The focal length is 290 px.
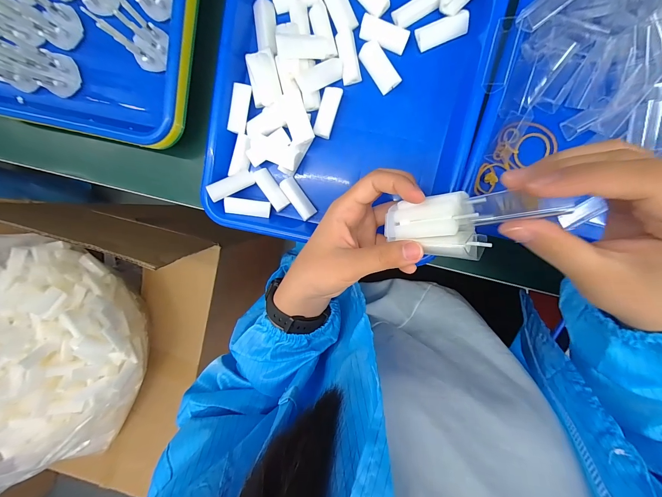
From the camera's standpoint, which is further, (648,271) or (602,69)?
(602,69)

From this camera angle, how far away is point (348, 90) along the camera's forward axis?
0.966 feet

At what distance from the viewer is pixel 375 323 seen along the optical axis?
344mm

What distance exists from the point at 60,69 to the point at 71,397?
0.491 m

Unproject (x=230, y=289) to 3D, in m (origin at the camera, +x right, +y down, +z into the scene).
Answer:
(-0.201, 0.083, 0.590)

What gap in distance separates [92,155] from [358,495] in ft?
1.403

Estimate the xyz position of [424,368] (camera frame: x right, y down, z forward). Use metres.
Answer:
(0.084, 0.108, 0.264)

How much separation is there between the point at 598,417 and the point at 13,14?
0.599 m

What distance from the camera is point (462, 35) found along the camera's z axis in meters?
0.279

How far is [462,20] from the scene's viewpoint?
0.889ft

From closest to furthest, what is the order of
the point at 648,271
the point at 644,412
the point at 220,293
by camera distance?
the point at 648,271 → the point at 644,412 → the point at 220,293

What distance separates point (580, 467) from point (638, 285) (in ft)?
0.431

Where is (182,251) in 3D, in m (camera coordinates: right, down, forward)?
(-0.237, 0.005, 0.469)

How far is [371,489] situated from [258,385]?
16.3 cm

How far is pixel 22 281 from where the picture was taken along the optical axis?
0.470 m

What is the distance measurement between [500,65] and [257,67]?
8.75 inches

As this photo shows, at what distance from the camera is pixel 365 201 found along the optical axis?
0.735 feet

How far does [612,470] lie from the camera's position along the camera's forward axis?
180mm

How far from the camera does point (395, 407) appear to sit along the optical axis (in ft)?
0.683

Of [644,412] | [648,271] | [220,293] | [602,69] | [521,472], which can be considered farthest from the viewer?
[220,293]

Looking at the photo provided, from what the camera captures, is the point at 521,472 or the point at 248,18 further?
the point at 248,18

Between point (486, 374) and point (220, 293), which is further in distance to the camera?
point (220, 293)

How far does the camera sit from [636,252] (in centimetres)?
14.7
